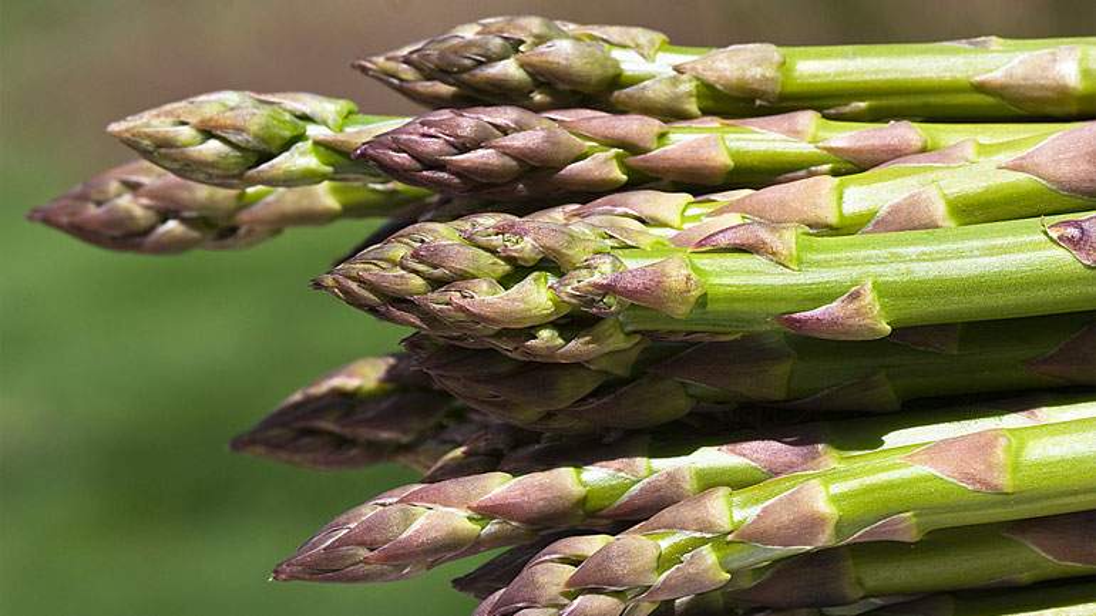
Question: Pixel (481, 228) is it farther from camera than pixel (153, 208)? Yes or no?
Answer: no

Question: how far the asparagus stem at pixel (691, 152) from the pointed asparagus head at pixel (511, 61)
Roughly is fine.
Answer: about 0.03 meters

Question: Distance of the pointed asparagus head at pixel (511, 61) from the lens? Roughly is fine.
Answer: about 0.31 meters

